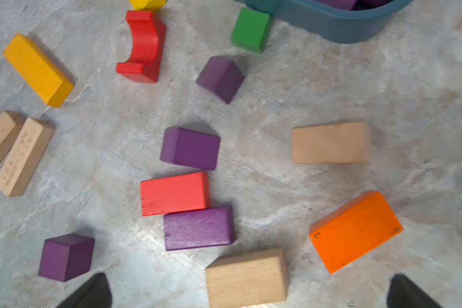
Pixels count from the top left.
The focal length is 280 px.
(1) If the picture were gradually cropped from its left side, which of the green wooden cube at pixel column 252, row 26 or the small purple cube at pixel column 68, row 251 would survive longer?
Solution: the green wooden cube
(2) To bring the small purple cube at pixel column 68, row 251 horizontally closer to the green wooden cube at pixel column 252, row 26, is moving it rightward in the image the wrong way?
Solution: no
(3) If a perception system reported the orange block at pixel column 364, row 222's side relative to the gripper in the camera view with left and right swapped by a bug, which side would it report, left or right?
Solution: left
(4) Plotting raw top-origin pixel (x, y) centers on a standard y-up chart, which point sits nearer the chart's bottom, the small purple cube at pixel column 68, row 251 or the green wooden cube at pixel column 252, row 26?
Solution: the green wooden cube
